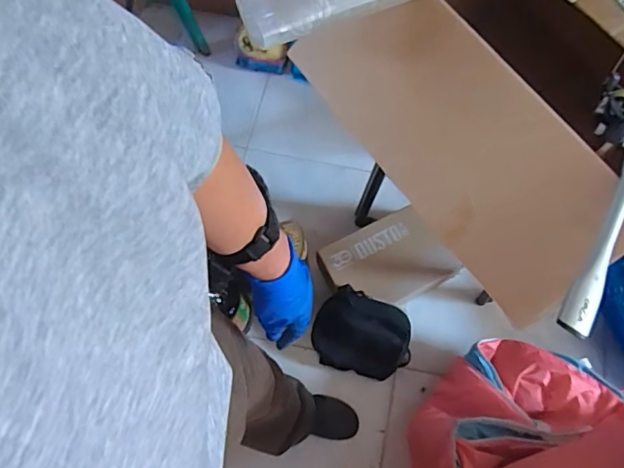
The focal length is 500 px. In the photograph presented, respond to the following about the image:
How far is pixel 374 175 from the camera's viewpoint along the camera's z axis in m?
1.161

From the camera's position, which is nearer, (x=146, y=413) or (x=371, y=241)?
(x=146, y=413)

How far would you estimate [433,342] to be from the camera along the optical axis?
117.0 cm

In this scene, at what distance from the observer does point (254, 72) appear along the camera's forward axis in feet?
4.786

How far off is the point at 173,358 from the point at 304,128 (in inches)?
48.25

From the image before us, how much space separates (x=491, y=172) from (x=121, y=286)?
1.615ft

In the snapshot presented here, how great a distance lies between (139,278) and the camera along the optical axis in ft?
0.587

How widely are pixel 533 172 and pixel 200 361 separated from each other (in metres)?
0.468

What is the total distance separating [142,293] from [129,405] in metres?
0.040

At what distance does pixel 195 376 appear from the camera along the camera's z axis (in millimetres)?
210

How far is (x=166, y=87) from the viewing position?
0.268m

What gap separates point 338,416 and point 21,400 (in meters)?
1.073

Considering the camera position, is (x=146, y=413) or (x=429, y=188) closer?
(x=146, y=413)

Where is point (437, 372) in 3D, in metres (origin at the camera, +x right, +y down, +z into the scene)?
(0.292, 0.322, 1.145)

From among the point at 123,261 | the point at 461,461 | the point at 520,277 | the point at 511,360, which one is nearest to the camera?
the point at 123,261

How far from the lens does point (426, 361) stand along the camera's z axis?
3.799ft

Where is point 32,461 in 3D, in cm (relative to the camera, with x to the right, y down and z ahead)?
(-7.7, 6.3, 14.5)

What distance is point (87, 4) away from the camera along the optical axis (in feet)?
0.503

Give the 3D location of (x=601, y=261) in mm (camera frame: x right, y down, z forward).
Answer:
(272, 26, 452)

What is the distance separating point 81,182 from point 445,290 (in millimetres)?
1162

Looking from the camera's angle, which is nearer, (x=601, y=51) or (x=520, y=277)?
(x=520, y=277)

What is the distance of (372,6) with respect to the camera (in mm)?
562

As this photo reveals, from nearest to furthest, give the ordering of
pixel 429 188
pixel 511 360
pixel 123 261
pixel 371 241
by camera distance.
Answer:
1. pixel 123 261
2. pixel 429 188
3. pixel 511 360
4. pixel 371 241
